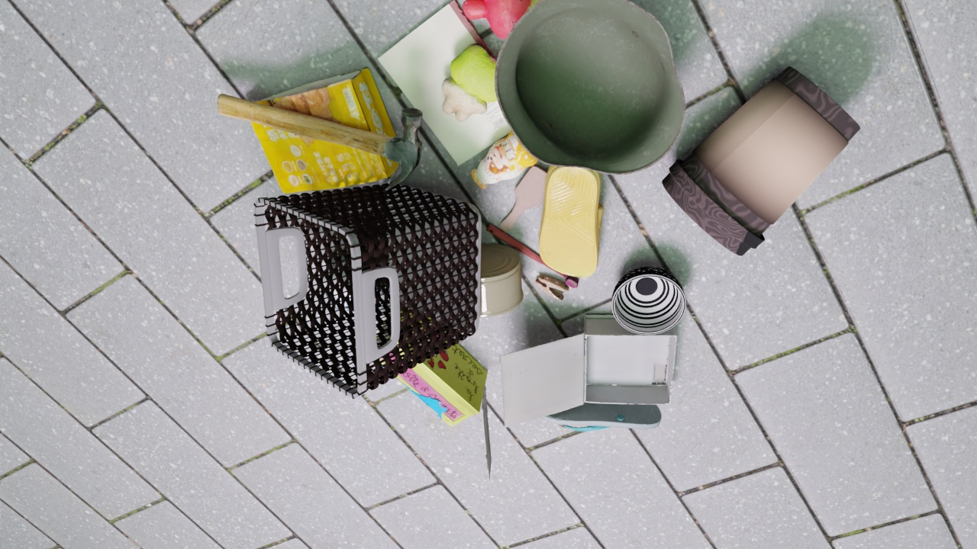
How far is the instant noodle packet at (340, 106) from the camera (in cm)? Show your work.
Edges: (264, 154), (390, 120)
Real span parallel to the image plane ~ 20.8 cm
Span in the image = sqrt((390 - 264)**2 + (154 - 120)**2) = 131 px
Focal length ~ 700 px
Distance = focal length * real span / span in the image = 700 * 20.8 / 131 = 111.1 cm
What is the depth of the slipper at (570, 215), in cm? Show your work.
Edges: (574, 166), (564, 275)
Real span parallel to the image plane ~ 17.5 cm
Span in the image = sqrt((574 - 564)**2 + (275 - 166)**2) = 109 px
Distance = focal length * real span / span in the image = 700 * 17.5 / 109 = 112.4 cm
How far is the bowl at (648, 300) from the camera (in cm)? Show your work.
Edges: (611, 300), (685, 300)
Real span parallel to the image plane ~ 12.5 cm
Span in the image = 685 - 611 = 74 px
Distance = focal length * real span / span in the image = 700 * 12.5 / 74 = 118.2 cm
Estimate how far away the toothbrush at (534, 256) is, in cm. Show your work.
Edges: (486, 226), (578, 285)
Real span parallel to the image plane ~ 18.8 cm
Span in the image = sqrt((578 - 486)**2 + (285 - 226)**2) = 109 px
Distance = focal length * real span / span in the image = 700 * 18.8 / 109 = 120.7 cm
